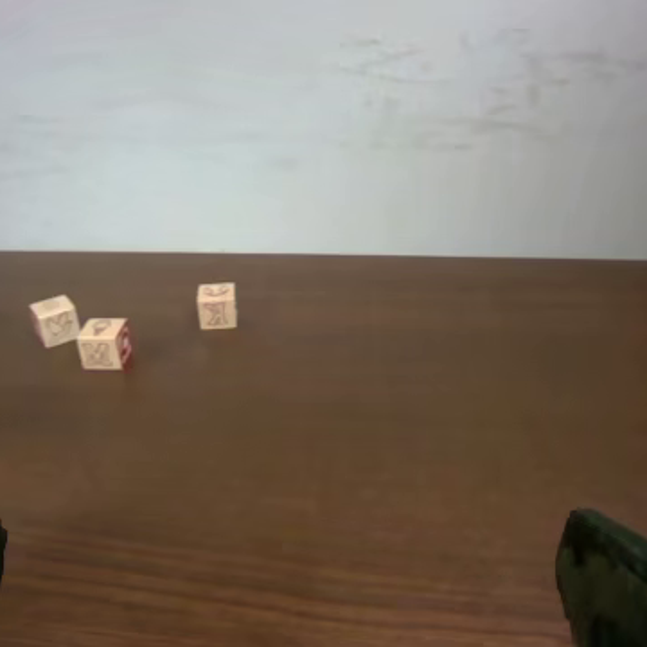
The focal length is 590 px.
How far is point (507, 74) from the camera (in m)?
0.519
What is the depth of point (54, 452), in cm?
37.0
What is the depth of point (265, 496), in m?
0.329
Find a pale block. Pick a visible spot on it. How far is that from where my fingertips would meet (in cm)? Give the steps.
Where the fingertips would meet: at (275, 535), depth ~ 9.5 cm
Pale block: at (53, 313), depth ~ 47.3 cm
Forward = object depth - fingertip depth = 47.3 - 9.5 = 37.8 cm
Right of the fingertips ~ -18.2 cm
Down from the fingertips ~ -4.1 cm
Total distance = sqrt(forward**2 + right**2 + down**2) = sqrt(37.8**2 + (-18.2)**2 + (-4.1)**2) = 42.2 cm
